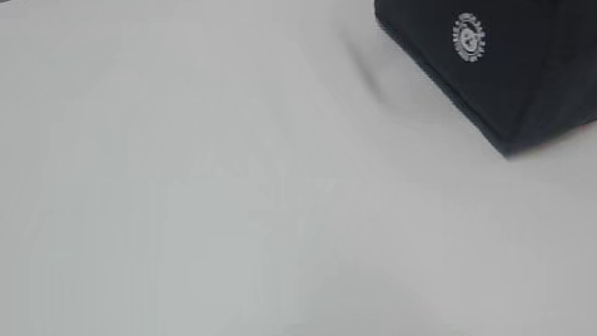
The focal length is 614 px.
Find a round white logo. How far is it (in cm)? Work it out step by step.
Location: (470, 38)
Edges: (468, 12), (468, 61)
Apparent span = 61 - 12 = 49 px
Real span ≈ 3.5 cm
Depth = focal length × real span / apparent span = 614 × 3.5 / 49 = 43.9 cm
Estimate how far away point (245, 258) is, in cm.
42.6
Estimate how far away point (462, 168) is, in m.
0.463
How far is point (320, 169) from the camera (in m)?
0.472
